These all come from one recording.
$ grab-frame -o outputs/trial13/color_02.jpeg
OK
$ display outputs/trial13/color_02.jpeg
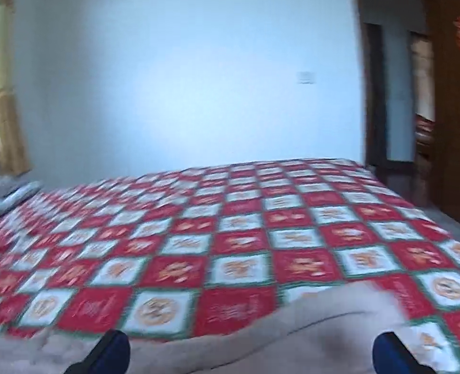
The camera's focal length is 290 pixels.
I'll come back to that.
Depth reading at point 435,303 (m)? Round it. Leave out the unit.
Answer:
0.3
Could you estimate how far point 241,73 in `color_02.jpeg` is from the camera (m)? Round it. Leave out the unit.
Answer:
2.0
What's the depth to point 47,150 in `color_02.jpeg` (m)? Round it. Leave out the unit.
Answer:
2.1
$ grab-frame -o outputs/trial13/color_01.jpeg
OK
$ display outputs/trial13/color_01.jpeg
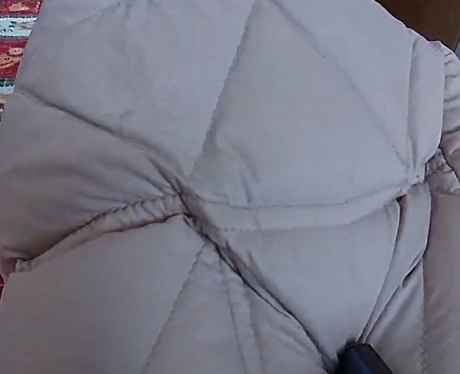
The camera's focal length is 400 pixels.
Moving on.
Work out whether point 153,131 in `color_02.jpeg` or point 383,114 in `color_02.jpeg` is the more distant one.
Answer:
point 383,114 in `color_02.jpeg`
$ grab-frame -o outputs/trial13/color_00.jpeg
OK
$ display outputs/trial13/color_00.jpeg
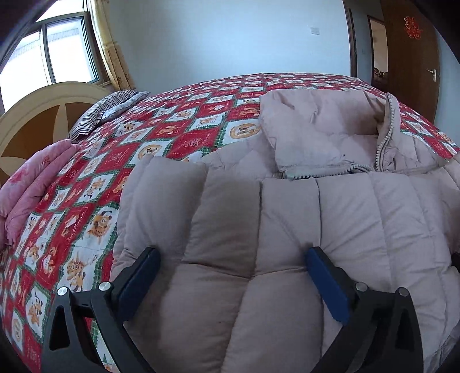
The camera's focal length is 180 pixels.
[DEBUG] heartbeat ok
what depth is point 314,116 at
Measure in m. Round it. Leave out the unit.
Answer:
0.2
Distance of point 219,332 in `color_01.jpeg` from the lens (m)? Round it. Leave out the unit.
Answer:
0.1
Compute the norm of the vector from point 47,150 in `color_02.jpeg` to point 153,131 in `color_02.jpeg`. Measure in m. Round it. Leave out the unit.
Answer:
1.0
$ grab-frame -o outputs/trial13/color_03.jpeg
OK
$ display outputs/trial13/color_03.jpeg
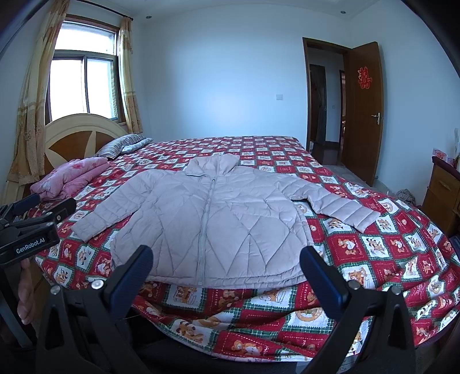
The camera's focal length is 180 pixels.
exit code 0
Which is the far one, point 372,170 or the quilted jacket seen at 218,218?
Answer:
point 372,170
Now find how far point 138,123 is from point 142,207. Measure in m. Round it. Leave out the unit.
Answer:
2.0
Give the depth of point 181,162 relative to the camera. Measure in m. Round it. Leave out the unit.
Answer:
1.0
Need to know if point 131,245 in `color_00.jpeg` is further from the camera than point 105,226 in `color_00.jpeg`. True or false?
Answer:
False
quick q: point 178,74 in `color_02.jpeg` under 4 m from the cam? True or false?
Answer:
True
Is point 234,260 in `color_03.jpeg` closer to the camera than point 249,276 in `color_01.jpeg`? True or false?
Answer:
False
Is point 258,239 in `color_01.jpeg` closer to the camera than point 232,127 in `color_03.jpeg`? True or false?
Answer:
True
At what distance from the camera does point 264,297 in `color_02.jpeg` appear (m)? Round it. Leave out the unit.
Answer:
0.3
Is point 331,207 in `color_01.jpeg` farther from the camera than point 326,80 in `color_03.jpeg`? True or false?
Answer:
False
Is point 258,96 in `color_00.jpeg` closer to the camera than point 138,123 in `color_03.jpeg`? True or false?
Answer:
True
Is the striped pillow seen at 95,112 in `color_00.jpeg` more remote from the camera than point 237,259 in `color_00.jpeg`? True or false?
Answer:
True
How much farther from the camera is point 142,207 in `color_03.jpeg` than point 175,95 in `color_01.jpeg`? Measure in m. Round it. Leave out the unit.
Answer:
0.4
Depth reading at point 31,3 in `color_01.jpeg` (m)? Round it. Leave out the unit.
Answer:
0.4
